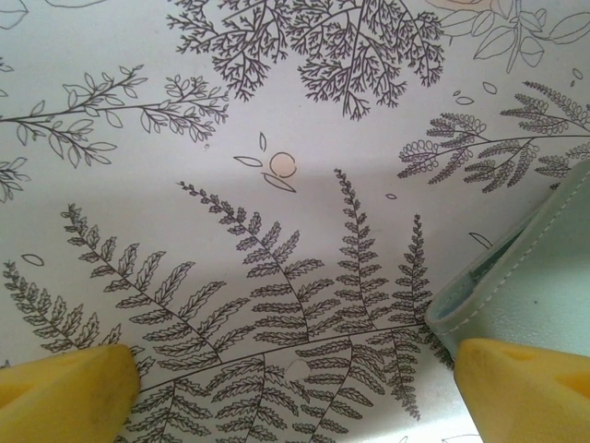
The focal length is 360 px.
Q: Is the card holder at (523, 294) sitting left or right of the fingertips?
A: right
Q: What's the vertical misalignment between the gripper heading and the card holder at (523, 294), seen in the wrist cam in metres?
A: up by 0.013 meters
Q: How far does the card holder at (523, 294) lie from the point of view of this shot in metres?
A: 0.095 meters
